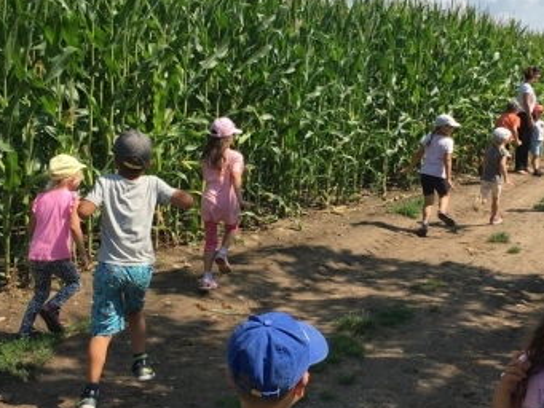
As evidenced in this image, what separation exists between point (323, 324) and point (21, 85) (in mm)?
3225

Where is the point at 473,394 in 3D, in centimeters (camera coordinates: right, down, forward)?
(138, 131, 523)

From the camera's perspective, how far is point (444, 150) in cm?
1008

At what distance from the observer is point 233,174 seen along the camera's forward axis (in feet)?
23.9

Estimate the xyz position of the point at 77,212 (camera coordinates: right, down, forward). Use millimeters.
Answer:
(-1264, 56, 5033)

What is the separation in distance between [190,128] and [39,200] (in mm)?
2734

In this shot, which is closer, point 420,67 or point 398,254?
point 398,254

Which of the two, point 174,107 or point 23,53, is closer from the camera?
point 23,53

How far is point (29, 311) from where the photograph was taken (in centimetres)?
583

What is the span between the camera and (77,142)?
703 cm

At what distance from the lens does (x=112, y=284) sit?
4.91 m

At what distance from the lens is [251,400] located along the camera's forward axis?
2.08 meters

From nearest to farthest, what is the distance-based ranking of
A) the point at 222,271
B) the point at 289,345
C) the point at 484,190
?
the point at 289,345
the point at 222,271
the point at 484,190

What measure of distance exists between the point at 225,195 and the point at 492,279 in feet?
9.91

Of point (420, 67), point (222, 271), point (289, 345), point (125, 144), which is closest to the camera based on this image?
point (289, 345)

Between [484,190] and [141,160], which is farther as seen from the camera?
[484,190]

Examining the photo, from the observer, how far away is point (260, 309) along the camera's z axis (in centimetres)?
704

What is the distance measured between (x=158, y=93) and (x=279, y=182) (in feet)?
9.39

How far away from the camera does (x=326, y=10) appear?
37.8ft

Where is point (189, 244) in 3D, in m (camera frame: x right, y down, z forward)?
(-0.92, 0.45, 8.59)

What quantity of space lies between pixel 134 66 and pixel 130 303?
10.3 feet

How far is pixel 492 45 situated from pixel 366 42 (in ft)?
16.2

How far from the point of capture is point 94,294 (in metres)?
4.95
